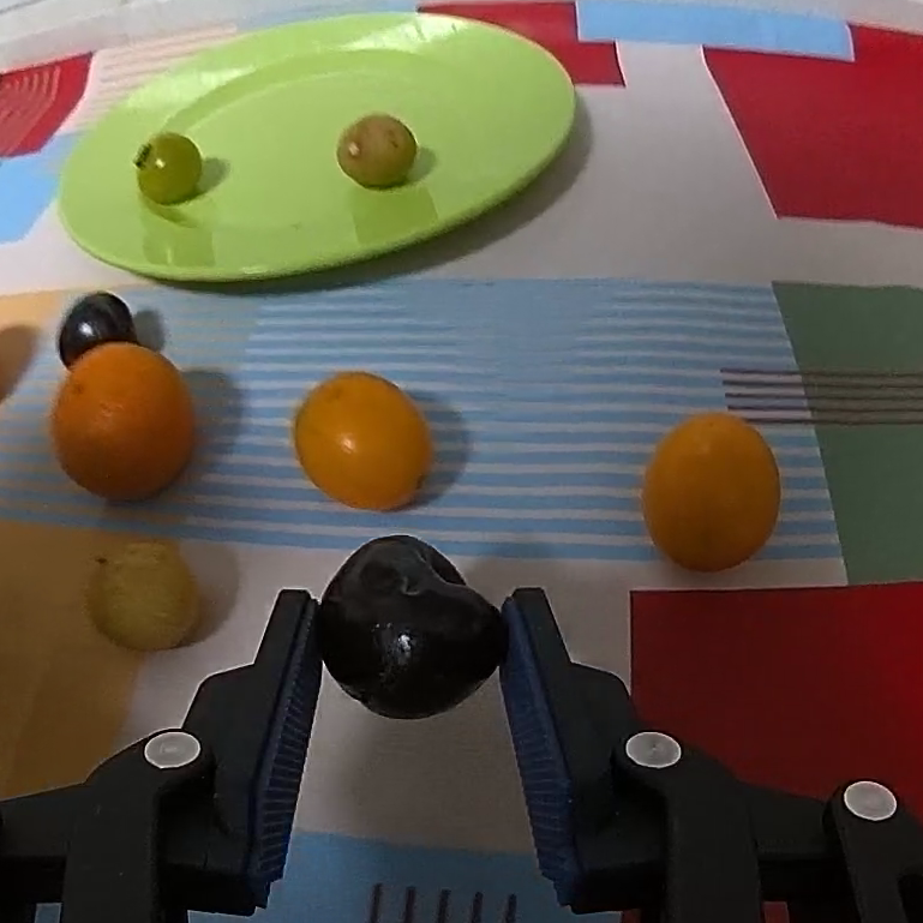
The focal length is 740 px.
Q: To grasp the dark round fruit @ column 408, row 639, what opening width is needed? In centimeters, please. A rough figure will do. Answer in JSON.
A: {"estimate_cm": 3}
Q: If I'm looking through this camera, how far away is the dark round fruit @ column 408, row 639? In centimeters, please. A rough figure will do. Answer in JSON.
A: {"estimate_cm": 10}
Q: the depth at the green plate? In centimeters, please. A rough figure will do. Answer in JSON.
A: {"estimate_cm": 32}
